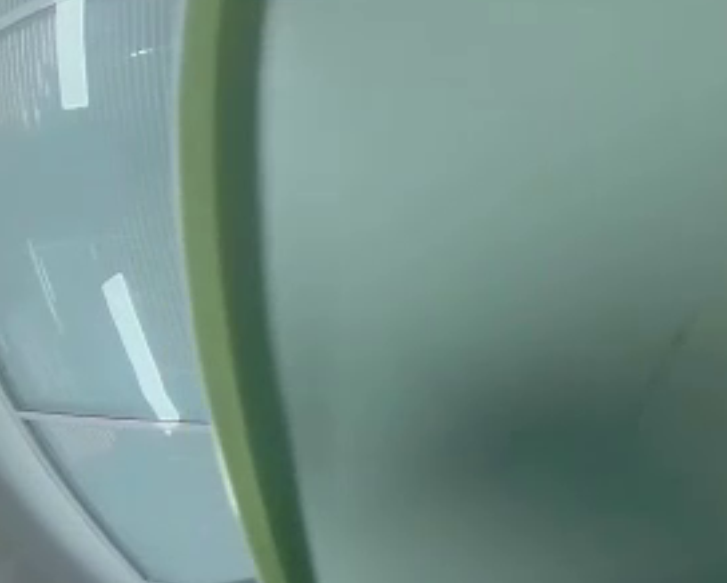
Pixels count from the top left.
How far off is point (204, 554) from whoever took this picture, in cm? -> 145.6 cm
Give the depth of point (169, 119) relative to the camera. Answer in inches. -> 30.9 in
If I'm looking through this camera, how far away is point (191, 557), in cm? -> 148.4 cm
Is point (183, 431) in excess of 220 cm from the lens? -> no
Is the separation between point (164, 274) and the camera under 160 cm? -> yes
